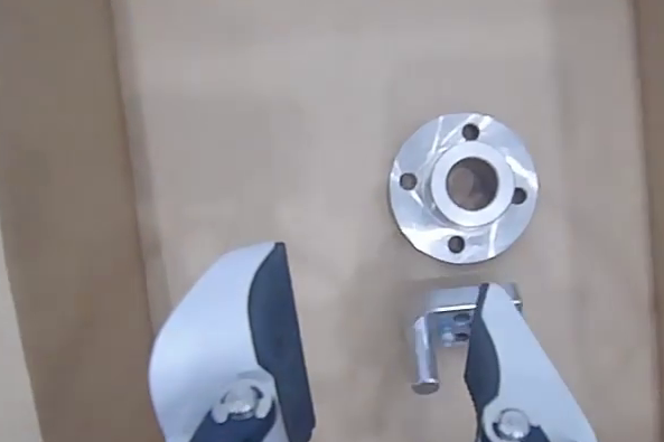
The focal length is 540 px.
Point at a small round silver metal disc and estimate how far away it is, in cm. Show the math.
Pixel: (464, 176)
Edge pixels: (410, 240), (515, 135)
Size in the image = sqrt((515 - 410)**2 + (240 - 135)**2) = 148 px
Real size ~ 5.5 cm
Distance from the camera = focal length * real size / size in the image = 540 * 5.5 / 148 = 20.1 cm
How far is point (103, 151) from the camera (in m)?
0.180
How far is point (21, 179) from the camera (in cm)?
14.2
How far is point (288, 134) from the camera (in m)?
0.195
